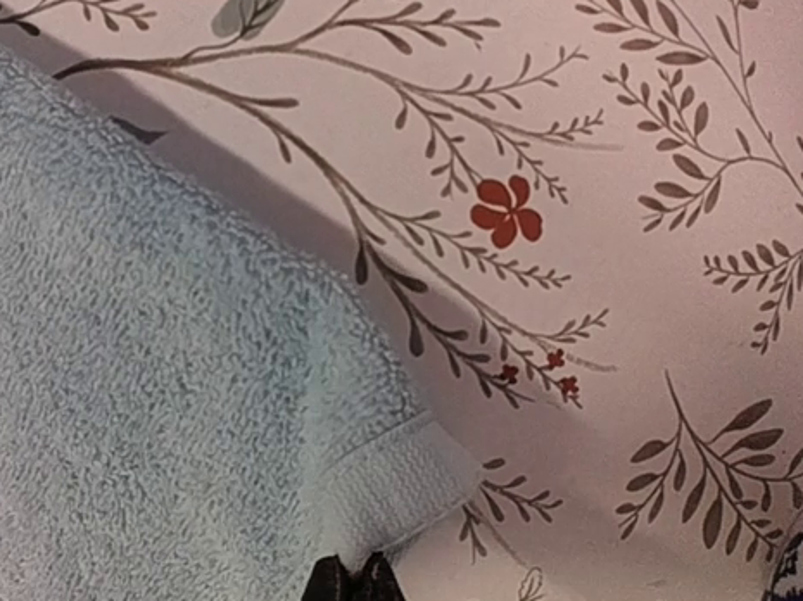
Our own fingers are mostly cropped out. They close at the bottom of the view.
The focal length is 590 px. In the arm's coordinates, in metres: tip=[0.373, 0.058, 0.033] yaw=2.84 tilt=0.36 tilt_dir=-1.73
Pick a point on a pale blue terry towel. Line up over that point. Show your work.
Pale blue terry towel: at (94, 418)
Going straight down, the gripper lands at: (355, 539)
Gap right in the picture ≈ -0.056 m
Gap up in the picture ≈ 0.022 m
Picture right, in the arm's axes = (cos(yaw), sin(yaw)) = (cos(2.84), sin(2.84)) = (-0.955, 0.297)
Picture up, in the arm's axes = (-sin(yaw), cos(yaw)) = (-0.297, -0.955)
Move = gap right × picture right + gap up × picture up = -0.056 × (-0.955, 0.297) + 0.022 × (-0.297, -0.955) = (0.047, -0.038) m
Target = tip + move = (0.373, 0.058) + (0.047, -0.038) = (0.420, 0.020) m
Distance to move = √(0.047² + (-0.038)²) = 0.060 m
Lined up already (within 0.02 m)? 0.060 ≥ 0.02, so no
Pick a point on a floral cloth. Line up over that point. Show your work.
Floral cloth: at (574, 107)
Going straight down, the gripper lands at: (355, 539)
Gap right in the picture ≈ 0.046 m
Gap up in the picture ≈ 0.084 m
Picture right, in the arm's axes = (cos(yaw), sin(yaw)) = (cos(2.84), sin(2.84)) = (-0.955, 0.297)
Picture up, in the arm's axes = (-sin(yaw), cos(yaw)) = (-0.297, -0.955)
Move = gap right × picture right + gap up × picture up = 0.046 × (-0.955, 0.297) + 0.084 × (-0.297, -0.955) = (-0.069, -0.067) m
Target = tip + move = (0.373, 0.058) + (-0.069, -0.067) = (0.304, -0.009) m
Distance to move = √((-0.069)² + (-0.067)²) = 0.096 m
Lined up already (within 0.02 m)? 0.096 ≥ 0.02, so no
